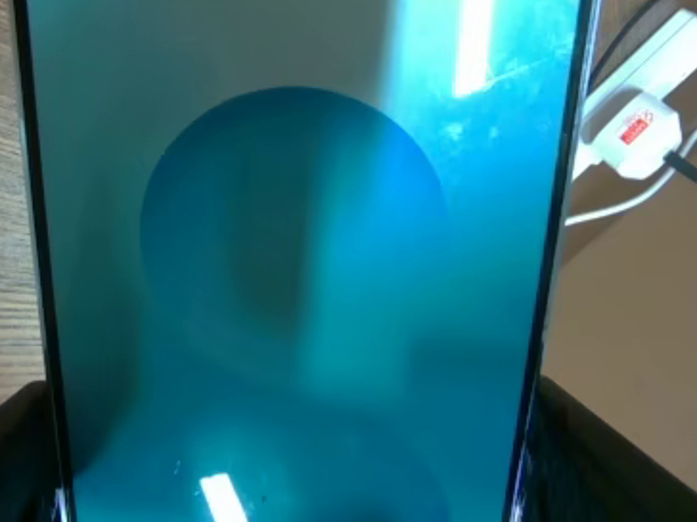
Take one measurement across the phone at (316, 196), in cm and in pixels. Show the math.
True span ≈ 6.9 cm
Endpoints: (29, 196), (563, 196)
Span in pixels = 563 − 29 = 534 px
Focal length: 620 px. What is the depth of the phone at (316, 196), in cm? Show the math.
Distance from the camera = focal length × true span / span in pixels = 620 × 6.9 / 534 = 8.0 cm
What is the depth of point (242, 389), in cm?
9.0
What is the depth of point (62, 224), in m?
0.08
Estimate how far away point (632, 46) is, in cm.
39.7
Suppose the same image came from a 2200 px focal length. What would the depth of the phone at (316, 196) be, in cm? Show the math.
Distance from the camera = focal length × true span / span in pixels = 2200 × 6.9 / 534 = 28.4 cm
